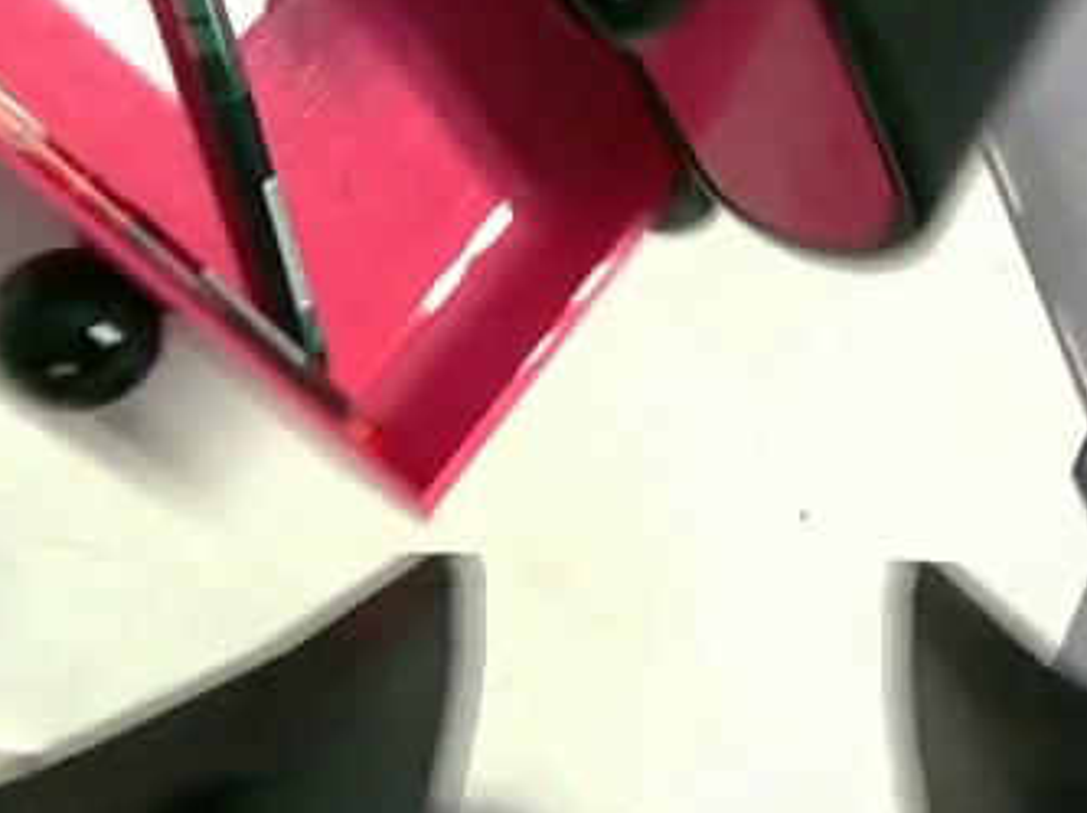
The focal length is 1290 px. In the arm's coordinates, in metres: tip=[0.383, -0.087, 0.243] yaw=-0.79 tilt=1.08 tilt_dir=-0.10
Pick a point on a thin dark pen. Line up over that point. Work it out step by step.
Thin dark pen: at (204, 53)
Where the gripper would land: (37, 405)
Gap right in the picture ≈ 0.046 m
Gap up in the picture ≈ 0.062 m
Picture right, in the arm's axes = (cos(yaw), sin(yaw)) = (cos(-0.79), sin(-0.79)) = (0.704, -0.710)
Picture up, in the arm's axes = (-sin(yaw), cos(yaw)) = (0.710, 0.704)
Move = gap right × picture right + gap up × picture up = 0.046 × (0.704, -0.710) + 0.062 × (0.710, 0.704) = (0.076, 0.011) m
Goal = tip + move = (0.383, -0.087) + (0.076, 0.011) = (0.459, -0.076) m
Distance to move = √(0.076² + 0.011²) = 0.077 m
Lined up to begin with (within 0.02 m)? 0.077 ≥ 0.02, so no
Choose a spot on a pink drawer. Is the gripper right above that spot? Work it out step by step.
Pink drawer: at (406, 138)
Where the gripper would land: (37, 405)
Gap right in the picture ≈ 0.095 m
Gap up in the picture ≈ 0.042 m
Picture right, in the arm's axes = (cos(yaw), sin(yaw)) = (cos(-0.79), sin(-0.79)) = (0.704, -0.710)
Picture up, in the arm's axes = (-sin(yaw), cos(yaw)) = (0.710, 0.704)
Move = gap right × picture right + gap up × picture up = 0.095 × (0.704, -0.710) + 0.042 × (0.710, 0.704) = (0.097, -0.038) m
Goal = tip + move = (0.383, -0.087) + (0.097, -0.038) = (0.480, -0.125) m
Distance to move = √(0.097² + (-0.038)²) = 0.104 m
Lined up (within 0.02 m)? 0.104 ≥ 0.02, so no
